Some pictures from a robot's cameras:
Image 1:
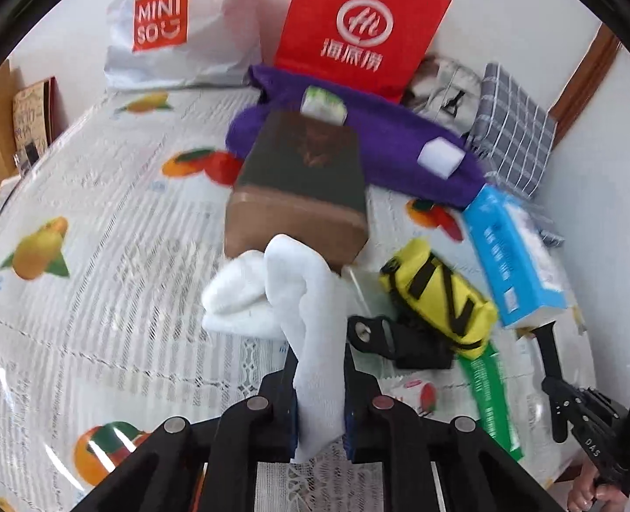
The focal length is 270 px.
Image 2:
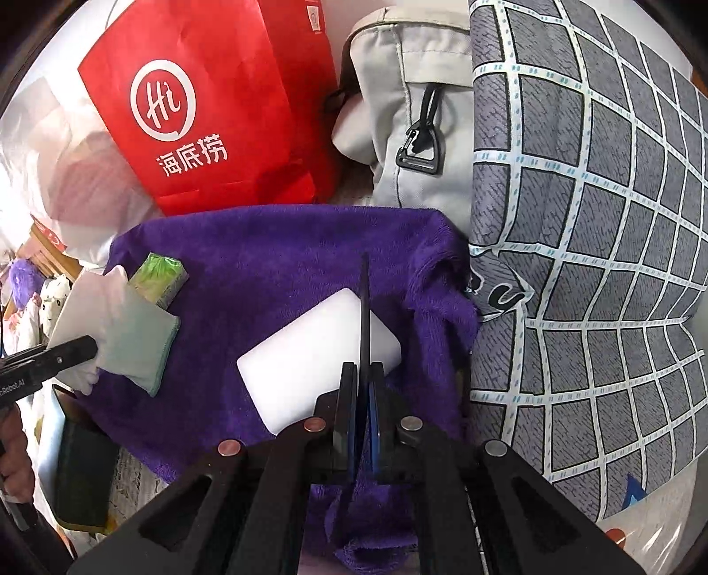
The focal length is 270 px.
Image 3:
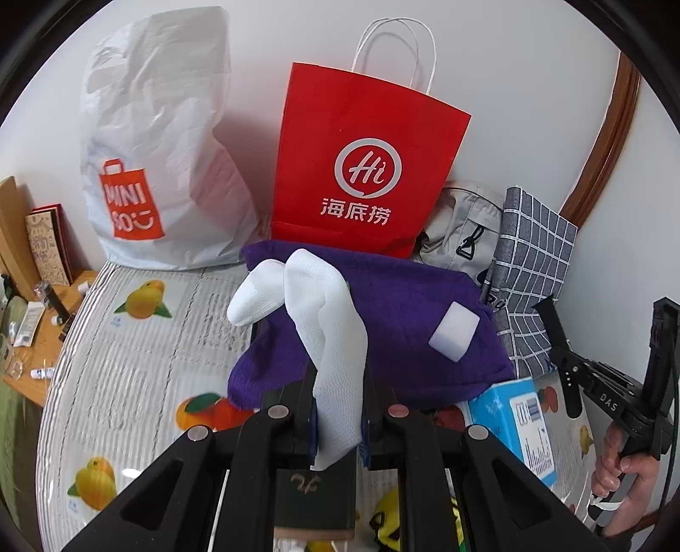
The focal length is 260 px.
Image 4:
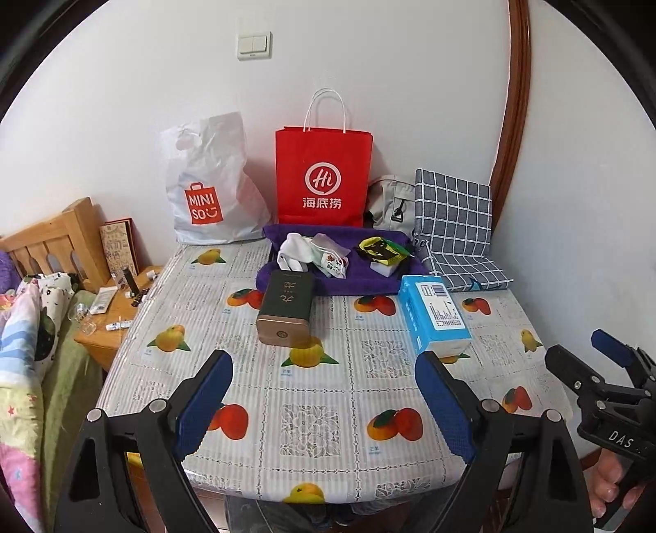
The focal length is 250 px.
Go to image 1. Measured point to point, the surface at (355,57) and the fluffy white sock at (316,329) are 43 cm apart.
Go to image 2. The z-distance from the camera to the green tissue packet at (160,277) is 19 cm.
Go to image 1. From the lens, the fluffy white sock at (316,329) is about 10 cm away.
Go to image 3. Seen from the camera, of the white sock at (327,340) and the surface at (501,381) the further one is the surface at (501,381).
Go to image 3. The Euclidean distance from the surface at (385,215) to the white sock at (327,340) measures 29 cm.
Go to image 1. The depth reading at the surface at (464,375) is 17 cm.
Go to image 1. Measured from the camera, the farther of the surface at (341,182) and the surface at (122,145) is the surface at (122,145).
